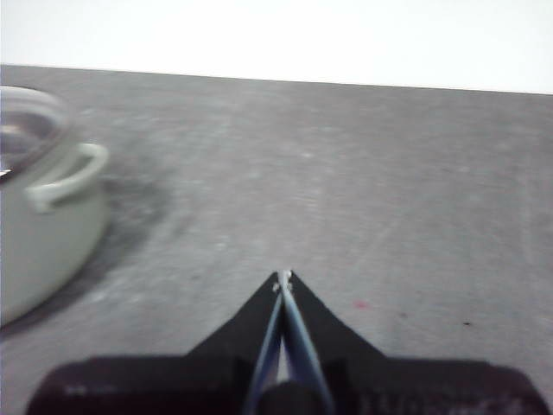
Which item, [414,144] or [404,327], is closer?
[404,327]

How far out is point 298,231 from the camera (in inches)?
16.84

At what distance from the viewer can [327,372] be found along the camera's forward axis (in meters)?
0.07

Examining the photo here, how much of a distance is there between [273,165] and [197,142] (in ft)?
0.45

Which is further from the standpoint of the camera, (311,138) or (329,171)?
(311,138)

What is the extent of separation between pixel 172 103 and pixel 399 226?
48.1cm

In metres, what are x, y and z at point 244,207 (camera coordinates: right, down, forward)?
(-0.047, 0.001, 0.464)

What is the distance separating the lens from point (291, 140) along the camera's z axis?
58.9 centimetres

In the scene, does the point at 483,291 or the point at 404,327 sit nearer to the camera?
the point at 404,327

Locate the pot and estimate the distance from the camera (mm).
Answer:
(43, 234), 313 mm

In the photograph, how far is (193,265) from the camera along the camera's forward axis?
39.0cm

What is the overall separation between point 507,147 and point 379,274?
0.32 m

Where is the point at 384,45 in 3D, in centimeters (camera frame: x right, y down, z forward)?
(18.3, -29.1, 70.6)

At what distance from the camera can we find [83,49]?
84.2 centimetres

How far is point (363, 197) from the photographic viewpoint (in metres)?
0.47

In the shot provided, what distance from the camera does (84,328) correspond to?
0.34 metres

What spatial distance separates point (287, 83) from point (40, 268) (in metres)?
0.58

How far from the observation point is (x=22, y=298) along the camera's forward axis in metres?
0.32
